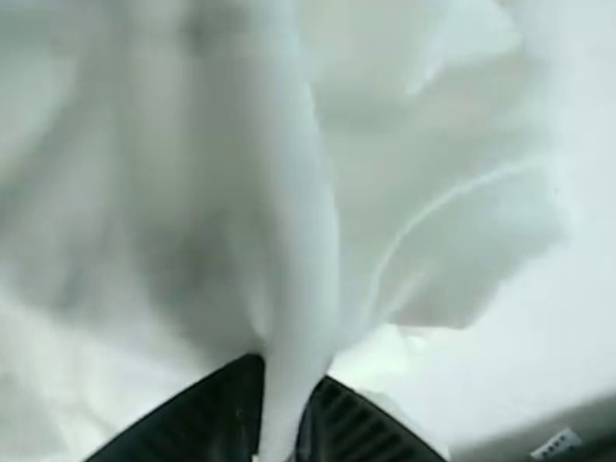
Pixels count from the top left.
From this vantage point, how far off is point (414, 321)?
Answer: Somewhere near 17.6cm.
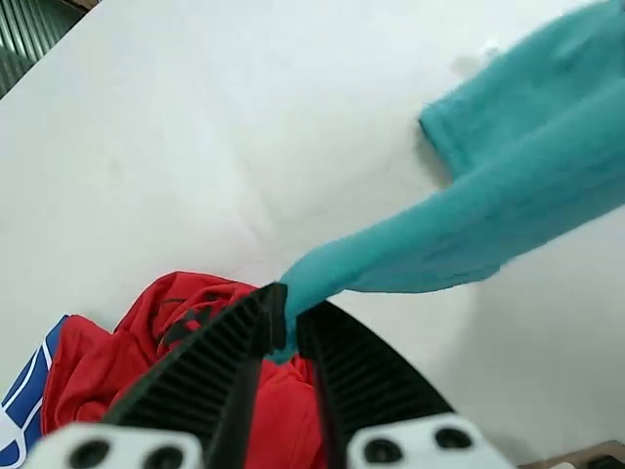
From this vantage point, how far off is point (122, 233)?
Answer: Somewhere near 40.5cm.
